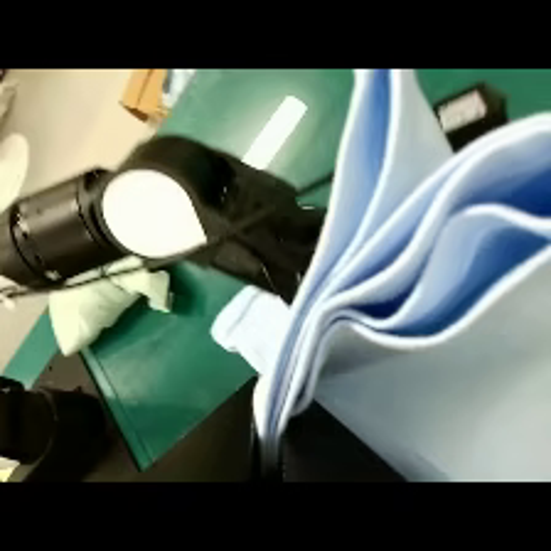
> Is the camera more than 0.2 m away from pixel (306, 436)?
no
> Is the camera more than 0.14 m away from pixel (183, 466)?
no
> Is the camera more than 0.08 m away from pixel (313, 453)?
yes
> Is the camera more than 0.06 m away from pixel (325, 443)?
yes
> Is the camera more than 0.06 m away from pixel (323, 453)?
yes
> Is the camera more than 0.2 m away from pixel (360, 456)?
no
